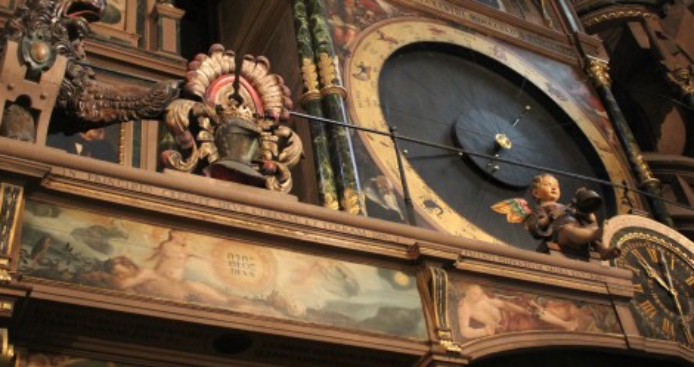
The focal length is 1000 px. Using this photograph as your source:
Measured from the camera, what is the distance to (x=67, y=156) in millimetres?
4301

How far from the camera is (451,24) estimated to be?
9.13 meters

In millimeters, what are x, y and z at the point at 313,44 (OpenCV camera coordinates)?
(-260, -1085, 7791)

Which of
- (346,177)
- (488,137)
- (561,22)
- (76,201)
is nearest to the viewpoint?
(76,201)

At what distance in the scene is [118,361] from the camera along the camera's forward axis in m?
4.32

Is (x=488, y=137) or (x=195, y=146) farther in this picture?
(x=488, y=137)

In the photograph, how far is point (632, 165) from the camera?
8932mm

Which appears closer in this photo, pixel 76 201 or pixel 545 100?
pixel 76 201

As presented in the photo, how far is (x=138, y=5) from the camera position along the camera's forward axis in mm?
7723

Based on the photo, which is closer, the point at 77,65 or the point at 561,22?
the point at 77,65

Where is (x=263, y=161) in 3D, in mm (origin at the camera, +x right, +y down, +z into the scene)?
(-428, -114, 5125)

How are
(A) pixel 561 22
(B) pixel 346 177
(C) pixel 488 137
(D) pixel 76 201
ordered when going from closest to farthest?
(D) pixel 76 201 → (B) pixel 346 177 → (C) pixel 488 137 → (A) pixel 561 22

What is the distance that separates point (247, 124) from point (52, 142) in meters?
1.77

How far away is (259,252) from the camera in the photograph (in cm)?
459

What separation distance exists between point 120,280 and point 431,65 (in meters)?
5.02

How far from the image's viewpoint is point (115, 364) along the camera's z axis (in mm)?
4314

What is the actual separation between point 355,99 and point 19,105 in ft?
11.1

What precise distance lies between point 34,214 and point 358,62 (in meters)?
4.16

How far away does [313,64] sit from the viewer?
7.65 metres

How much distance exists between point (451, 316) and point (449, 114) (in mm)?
3621

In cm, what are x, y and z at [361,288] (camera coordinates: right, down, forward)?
(7, 50, 477)

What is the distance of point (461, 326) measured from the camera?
16.0ft

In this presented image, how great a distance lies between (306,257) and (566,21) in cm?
643
